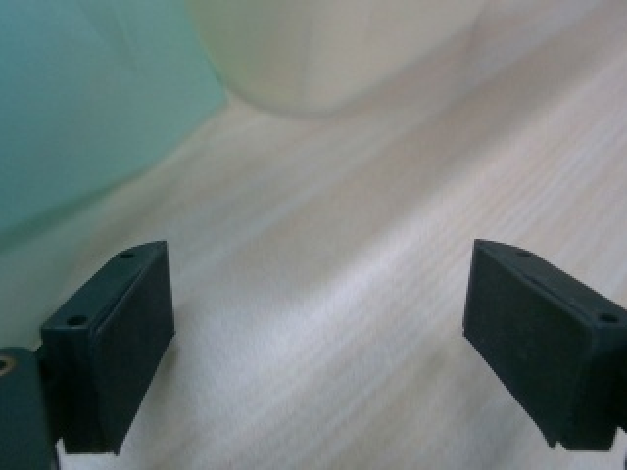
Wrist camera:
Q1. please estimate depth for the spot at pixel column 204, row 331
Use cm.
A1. Roughly 10.9 cm.

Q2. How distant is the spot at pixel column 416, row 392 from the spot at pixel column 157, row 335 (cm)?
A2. Somewhere around 6.5 cm.

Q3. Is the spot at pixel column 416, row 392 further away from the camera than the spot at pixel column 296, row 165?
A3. No

